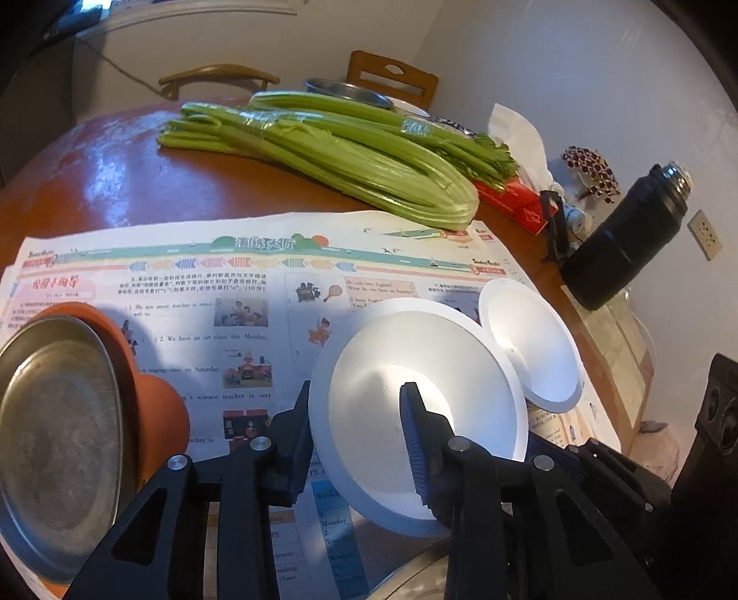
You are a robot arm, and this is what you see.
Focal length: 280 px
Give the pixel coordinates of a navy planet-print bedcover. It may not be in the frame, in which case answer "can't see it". can't see it
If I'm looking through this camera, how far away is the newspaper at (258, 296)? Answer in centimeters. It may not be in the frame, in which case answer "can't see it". ~17.8 cm
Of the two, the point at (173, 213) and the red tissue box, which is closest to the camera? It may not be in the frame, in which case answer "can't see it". the point at (173, 213)
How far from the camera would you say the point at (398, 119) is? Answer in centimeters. ~30.8 cm
